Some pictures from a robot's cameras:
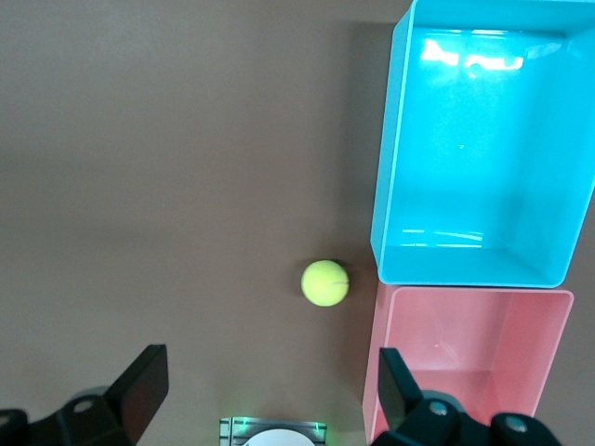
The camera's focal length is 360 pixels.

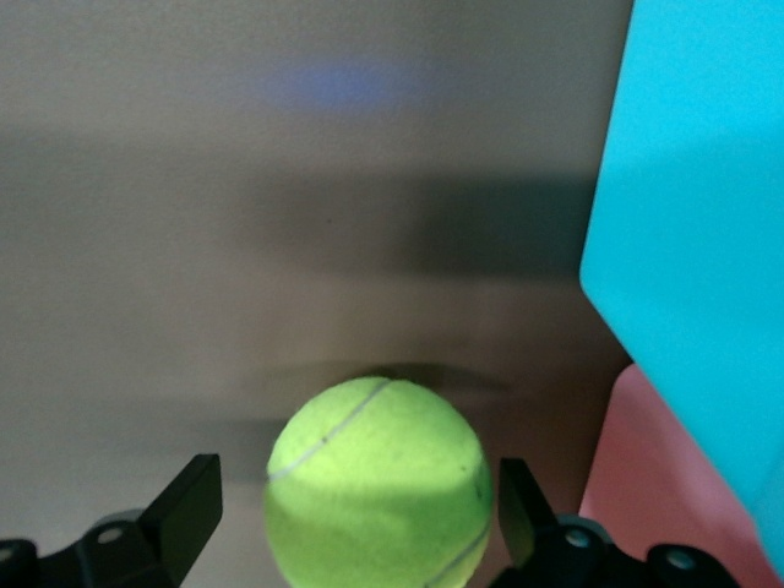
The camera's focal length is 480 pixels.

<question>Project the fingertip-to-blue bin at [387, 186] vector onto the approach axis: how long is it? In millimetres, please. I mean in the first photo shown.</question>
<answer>275mm.</answer>
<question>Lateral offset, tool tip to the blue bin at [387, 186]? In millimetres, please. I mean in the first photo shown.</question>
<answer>Right by 118mm.</answer>
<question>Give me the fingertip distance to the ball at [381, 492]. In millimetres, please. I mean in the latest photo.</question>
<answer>46mm.</answer>
